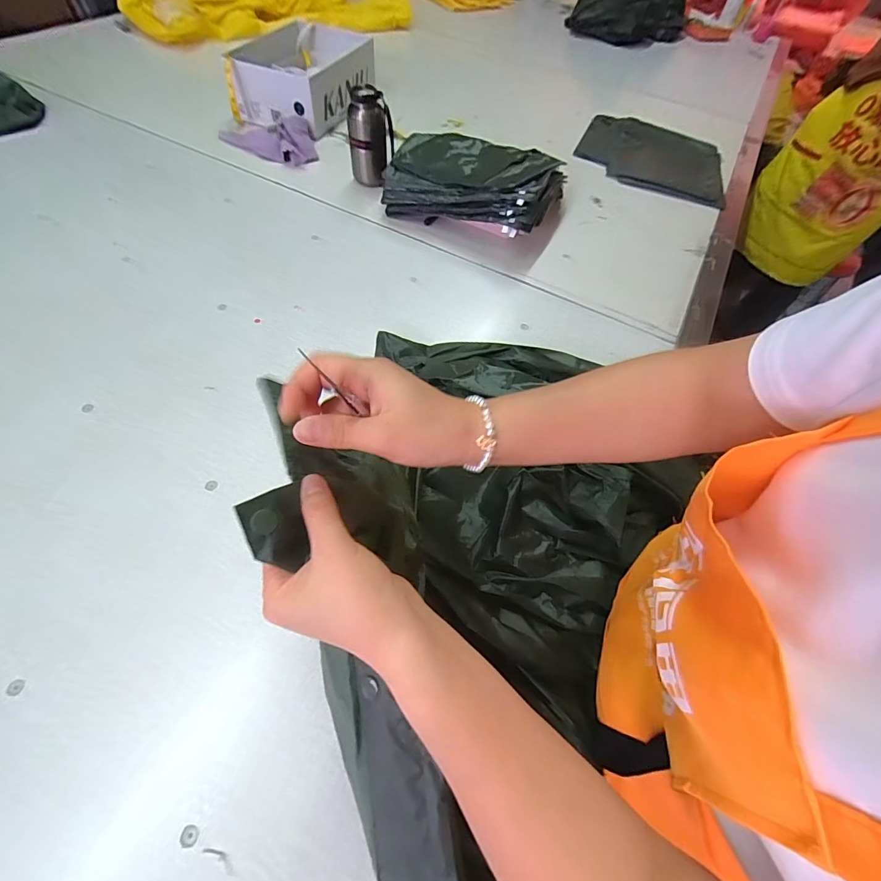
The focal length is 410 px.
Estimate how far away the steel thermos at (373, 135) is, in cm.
84.6
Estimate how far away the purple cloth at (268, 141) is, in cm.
96.2
